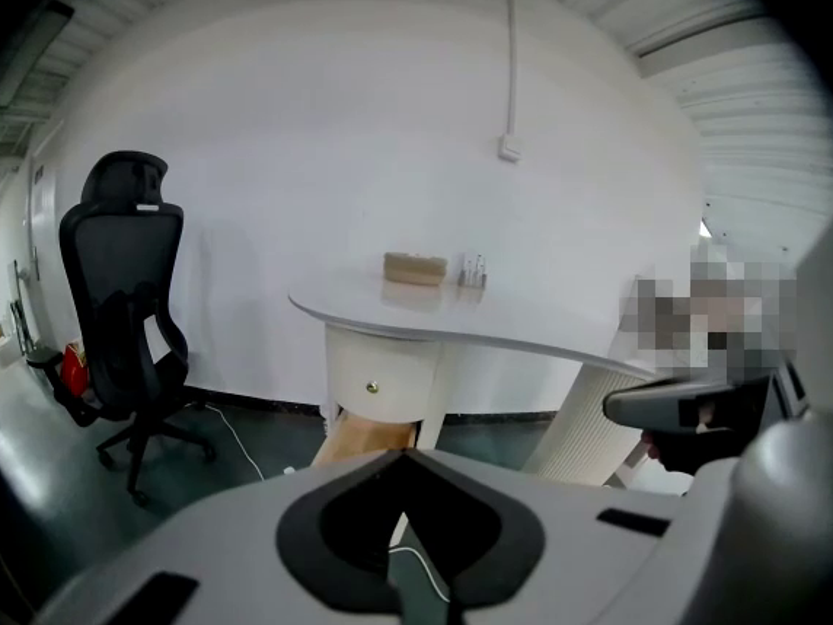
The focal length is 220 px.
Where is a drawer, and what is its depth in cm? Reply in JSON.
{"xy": [379, 378], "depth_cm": 44.3}
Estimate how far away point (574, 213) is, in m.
0.716
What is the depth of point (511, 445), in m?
1.020
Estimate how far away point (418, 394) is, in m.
0.476
